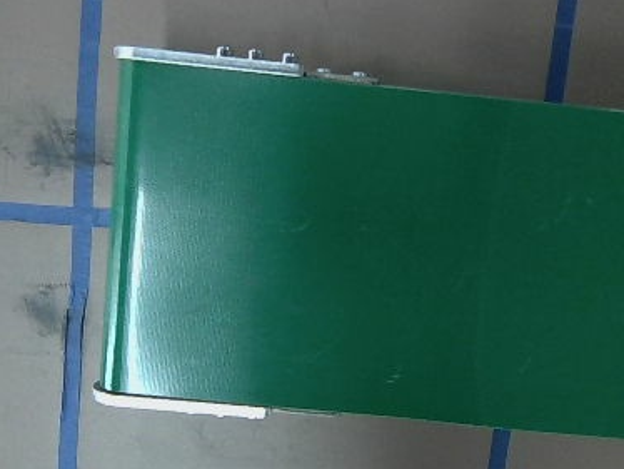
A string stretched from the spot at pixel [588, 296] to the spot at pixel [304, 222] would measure 13 cm.
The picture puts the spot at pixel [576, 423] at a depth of 36 cm.
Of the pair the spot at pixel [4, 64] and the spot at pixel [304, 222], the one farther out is the spot at pixel [4, 64].
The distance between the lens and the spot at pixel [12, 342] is 42 cm.
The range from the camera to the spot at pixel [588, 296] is 35 cm.
